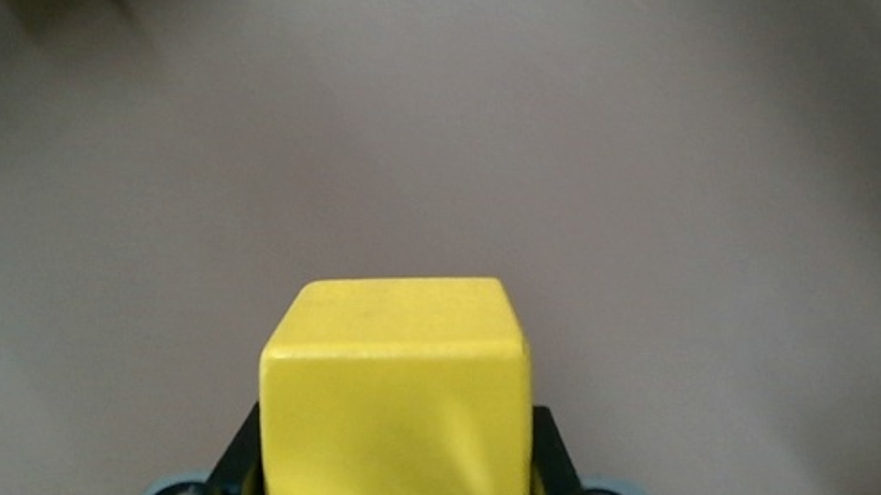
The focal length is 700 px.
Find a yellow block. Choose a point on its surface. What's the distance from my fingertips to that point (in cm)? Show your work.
Where the fingertips would meet: at (409, 441), depth ≈ 16.4 cm
Yellow block: at (391, 378), depth ≈ 12.7 cm
Ahead = object depth - fingertip depth = 12.7 - 16.4 = -3.7 cm
Right of the fingertips ≈ -0.1 cm
Down from the fingertips ≈ -2.5 cm
Total distance = √(ahead² + right² + down²) = √((-3.7)² + (-0.1)² + (-2.5)²) = 4.5 cm
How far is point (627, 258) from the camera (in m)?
0.541
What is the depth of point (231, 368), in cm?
57.4
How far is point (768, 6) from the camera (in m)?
0.518
